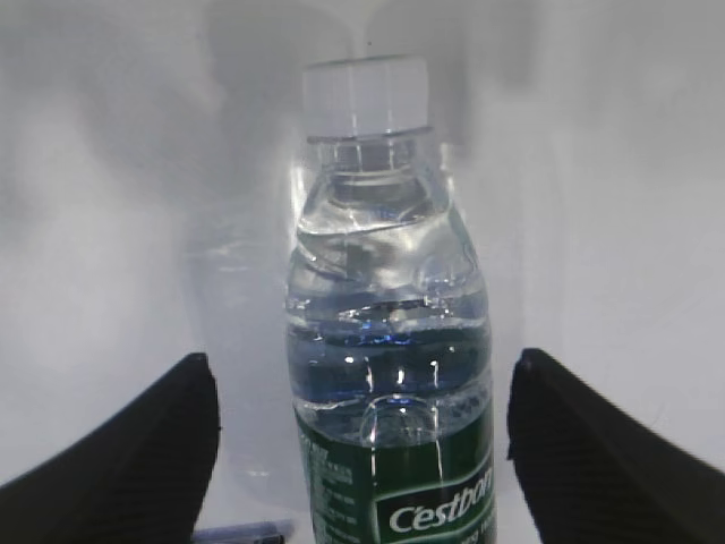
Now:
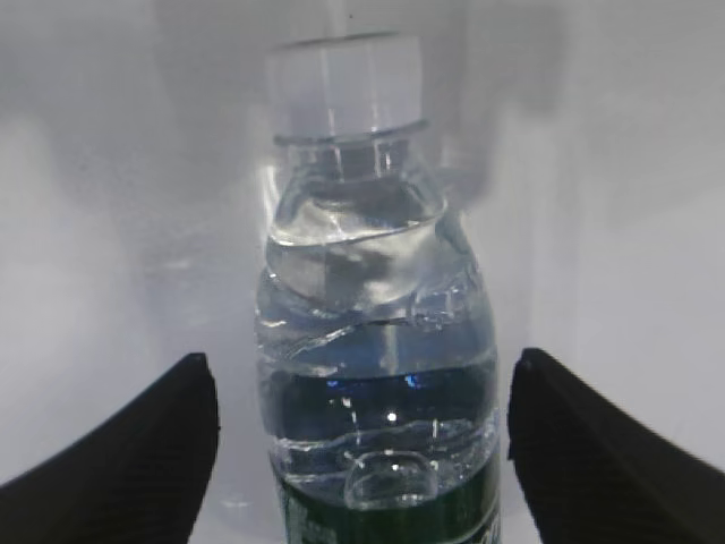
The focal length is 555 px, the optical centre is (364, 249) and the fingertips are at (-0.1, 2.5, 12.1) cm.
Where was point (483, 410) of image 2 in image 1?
[477, 368]
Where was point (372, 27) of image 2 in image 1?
[387, 52]
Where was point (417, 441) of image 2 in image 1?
[421, 390]
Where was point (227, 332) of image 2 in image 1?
[257, 314]
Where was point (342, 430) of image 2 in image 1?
[359, 385]
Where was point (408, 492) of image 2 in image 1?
[413, 433]
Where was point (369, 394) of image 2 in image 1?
[382, 352]
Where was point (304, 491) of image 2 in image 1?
[325, 434]
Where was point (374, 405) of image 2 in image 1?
[386, 362]
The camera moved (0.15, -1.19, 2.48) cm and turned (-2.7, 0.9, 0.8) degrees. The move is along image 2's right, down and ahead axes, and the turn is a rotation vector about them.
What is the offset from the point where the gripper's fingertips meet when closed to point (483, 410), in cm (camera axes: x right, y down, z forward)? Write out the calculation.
In image 1: (477, 368)
Lens distortion: small
With the camera's turn undone = (477, 368) rotated by (2.7, -0.9, -0.8) degrees = (468, 339)
Shift in y = 339 - 410 = -71 px
Pixels from centre = 339 - 249 = 90 px
Depth = (focal length * move down - pixels from centre * move ahead) / shift = (555 * (-1.19) - 90 * 2.48) / (-71) = (-660.45 - 223.2) / (-71) = -883.65 / (-71) = 12.4 cm
Right of the camera = (x - centre x) * depth / focal length = (483 - 364) * 12.4 / 555 = 2.7 cm
Down from the camera = (y - centre y) * depth / focal length = (410 - 249) * 12.4 / 555 = 3.6 cm
Offset = (right, down, depth) - fingertips = (2.7, 3.6, 12.4) - (-0.1, 2.5, 12.1) = (2.8, 1.1, 0.3) cm
Would the fingertips close on that exact spot? maybe
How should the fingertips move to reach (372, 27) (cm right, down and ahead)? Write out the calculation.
In image 1: (387, 52)
Lens distortion: small
With the camera's turn undone = (387, 52) rotated by (2.7, -0.9, -0.8) degrees = (376, 22)
Shift in y = 22 - 27 = -5 px, too small to triangulate
Depth ≈ 13.7 cm
Right of the camera = (x - centre x) * depth / focal length = (372 - 364) * 13.7 / 555 = 0.2 cm
Down from the camera = (y - centre y) * depth / focal length = (27 - 249) * 13.7 / 555 = -5.5 cm
Offset = (right, down, depth) - fingertips = (0.2, -5.5, 13.7) - (-0.1, 2.5, 12.1) = (0.3, -8.0, 1.6) cm
Would the fingertips close on that exact spot? no
